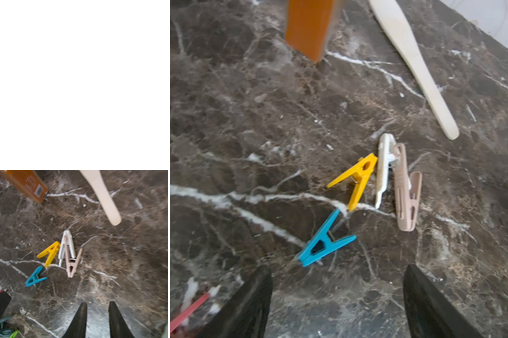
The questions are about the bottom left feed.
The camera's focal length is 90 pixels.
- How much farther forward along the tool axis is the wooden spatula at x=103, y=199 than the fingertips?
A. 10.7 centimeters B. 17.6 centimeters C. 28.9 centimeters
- B.
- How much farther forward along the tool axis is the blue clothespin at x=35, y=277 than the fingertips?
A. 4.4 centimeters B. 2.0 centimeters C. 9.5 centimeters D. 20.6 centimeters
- C.
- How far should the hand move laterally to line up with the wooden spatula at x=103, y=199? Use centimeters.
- 1.1 centimeters to the right
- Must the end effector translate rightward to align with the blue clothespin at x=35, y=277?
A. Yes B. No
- B.
